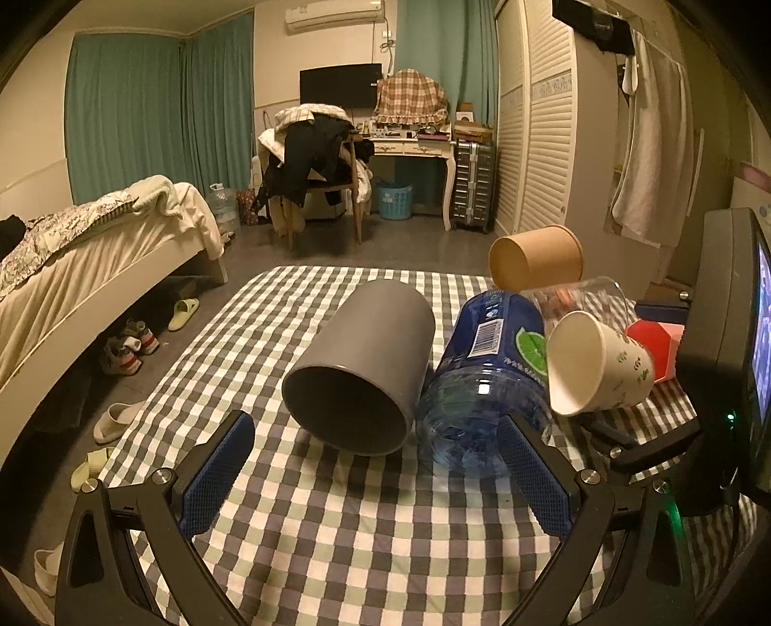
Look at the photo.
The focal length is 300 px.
Starting at the camera, which would the arm touch after the longer straight move, the blue plastic bottle at pixel (491, 372) or the grey cup at pixel (352, 390)?
1: the blue plastic bottle
2: the grey cup
Answer:
2: the grey cup
Moving the center of a region of interest from the grey cup at pixel (352, 390) over to the brown paper cup at pixel (542, 257), is the horizontal move to the left or right?
1: left
2: right
Answer:
2: right
Dragging both straight at the camera, does the grey cup at pixel (352, 390) reach it after the blue plastic bottle at pixel (491, 372)?
1: yes
2: no
Answer:
1: yes
If the blue plastic bottle at pixel (491, 372) and the grey cup at pixel (352, 390) traded places, would the blue plastic bottle at pixel (491, 372) end up to the left or right of the grey cup at pixel (352, 390)?
1: left
2: right
Answer:
1: left
